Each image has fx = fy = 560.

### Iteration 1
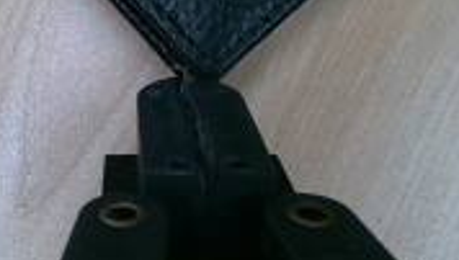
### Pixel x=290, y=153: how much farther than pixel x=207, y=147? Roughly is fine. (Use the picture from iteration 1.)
around 39 millimetres


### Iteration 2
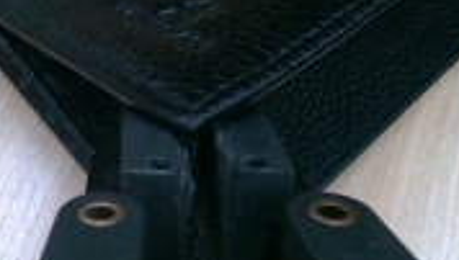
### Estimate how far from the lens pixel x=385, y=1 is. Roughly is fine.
around 100 millimetres

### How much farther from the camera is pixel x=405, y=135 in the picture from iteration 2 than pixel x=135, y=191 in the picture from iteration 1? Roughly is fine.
83 millimetres

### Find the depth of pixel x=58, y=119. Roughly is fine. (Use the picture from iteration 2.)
around 119 millimetres

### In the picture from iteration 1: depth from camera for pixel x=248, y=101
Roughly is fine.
around 121 millimetres

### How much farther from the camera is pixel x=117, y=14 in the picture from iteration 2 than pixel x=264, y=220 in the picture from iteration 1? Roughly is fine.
22 millimetres

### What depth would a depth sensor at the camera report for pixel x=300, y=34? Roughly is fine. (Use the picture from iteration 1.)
around 124 millimetres

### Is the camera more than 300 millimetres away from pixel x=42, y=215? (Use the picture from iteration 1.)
no

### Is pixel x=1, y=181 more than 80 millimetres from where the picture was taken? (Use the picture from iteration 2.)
yes

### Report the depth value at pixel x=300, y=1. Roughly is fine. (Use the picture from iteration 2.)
around 99 millimetres

